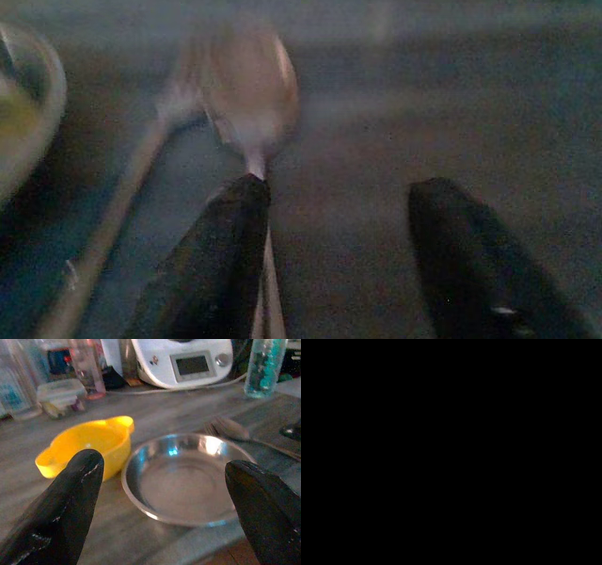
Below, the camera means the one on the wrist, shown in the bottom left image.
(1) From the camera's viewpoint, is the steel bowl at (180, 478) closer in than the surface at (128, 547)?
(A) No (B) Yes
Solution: (A)
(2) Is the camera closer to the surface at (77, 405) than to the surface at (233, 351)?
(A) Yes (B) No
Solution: (A)
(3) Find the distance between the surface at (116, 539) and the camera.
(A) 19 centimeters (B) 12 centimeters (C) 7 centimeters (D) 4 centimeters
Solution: (A)
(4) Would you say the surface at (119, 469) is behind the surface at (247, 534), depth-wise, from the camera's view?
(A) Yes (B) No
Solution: (A)
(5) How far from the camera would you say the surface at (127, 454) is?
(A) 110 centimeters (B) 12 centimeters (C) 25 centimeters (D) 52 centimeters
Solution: (C)
